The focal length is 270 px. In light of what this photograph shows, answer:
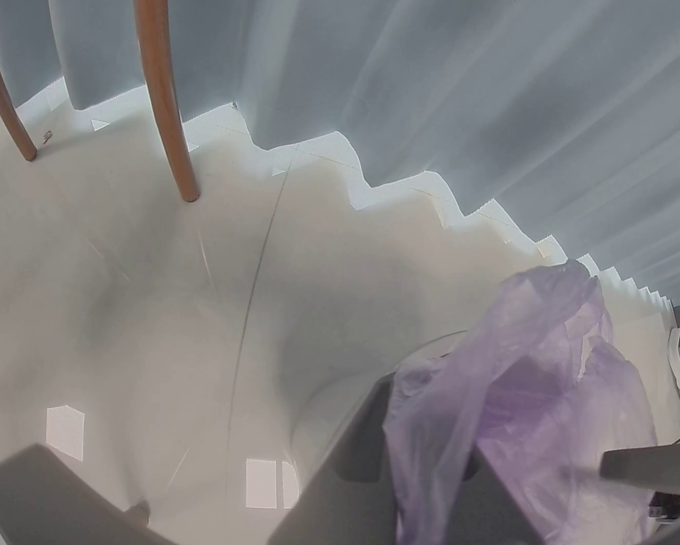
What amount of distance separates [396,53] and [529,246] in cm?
57.1

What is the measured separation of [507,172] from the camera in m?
0.377

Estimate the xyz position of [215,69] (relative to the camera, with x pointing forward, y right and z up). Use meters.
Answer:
(0.331, -0.207, 0.297)

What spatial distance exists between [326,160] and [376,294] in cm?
26.9

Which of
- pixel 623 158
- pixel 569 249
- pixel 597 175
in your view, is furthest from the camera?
pixel 569 249

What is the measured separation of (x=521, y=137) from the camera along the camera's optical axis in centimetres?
33.0

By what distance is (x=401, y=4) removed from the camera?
0.768 ft

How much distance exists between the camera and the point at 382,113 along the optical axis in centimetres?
35.8

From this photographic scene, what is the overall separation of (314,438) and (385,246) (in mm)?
313

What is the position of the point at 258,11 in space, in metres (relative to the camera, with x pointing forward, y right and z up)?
(0.238, -0.120, 0.311)

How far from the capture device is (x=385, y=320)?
1.349 ft

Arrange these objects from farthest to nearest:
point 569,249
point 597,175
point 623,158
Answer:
point 569,249 → point 597,175 → point 623,158

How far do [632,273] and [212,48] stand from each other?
132.4cm

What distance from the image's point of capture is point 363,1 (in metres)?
0.219

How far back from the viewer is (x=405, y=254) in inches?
18.27

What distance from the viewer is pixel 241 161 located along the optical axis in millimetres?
432

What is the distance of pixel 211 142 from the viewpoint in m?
0.427

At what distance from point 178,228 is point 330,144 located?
31.7 centimetres

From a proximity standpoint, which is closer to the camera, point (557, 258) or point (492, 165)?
point (492, 165)

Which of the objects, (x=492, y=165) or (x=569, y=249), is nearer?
(x=492, y=165)

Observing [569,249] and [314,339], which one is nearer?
[314,339]

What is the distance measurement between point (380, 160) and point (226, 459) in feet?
1.518

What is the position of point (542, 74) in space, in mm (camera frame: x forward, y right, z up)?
(252, 288, 292)
